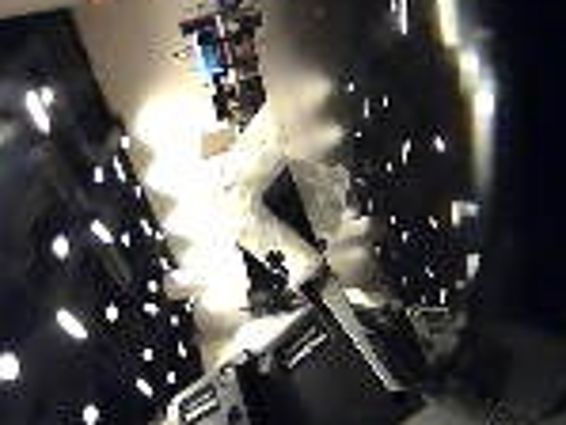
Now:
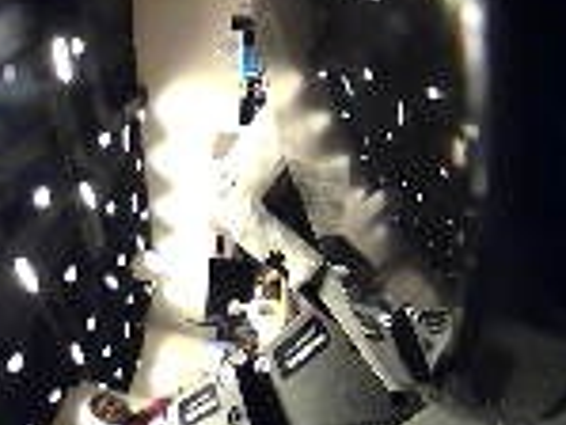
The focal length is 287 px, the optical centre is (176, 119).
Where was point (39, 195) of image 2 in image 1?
[58, 245]
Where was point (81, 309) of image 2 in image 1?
[132, 343]
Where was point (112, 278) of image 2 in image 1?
[150, 306]
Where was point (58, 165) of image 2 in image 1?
[65, 212]
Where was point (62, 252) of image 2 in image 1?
[96, 294]
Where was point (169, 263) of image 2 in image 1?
[198, 275]
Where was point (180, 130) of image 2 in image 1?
[166, 146]
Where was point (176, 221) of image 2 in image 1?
[191, 233]
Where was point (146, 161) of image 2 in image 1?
[143, 185]
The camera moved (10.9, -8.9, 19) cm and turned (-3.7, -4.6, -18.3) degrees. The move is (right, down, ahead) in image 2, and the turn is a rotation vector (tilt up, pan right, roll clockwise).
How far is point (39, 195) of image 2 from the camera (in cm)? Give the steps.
Same point in image 1: (58, 245)
Lens distortion: too large to triangulate
Estimated depth ~ 385.0 cm
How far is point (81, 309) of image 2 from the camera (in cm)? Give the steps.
Same point in image 1: (132, 343)
Lens distortion: too large to triangulate
Estimated depth ~ 455.9 cm
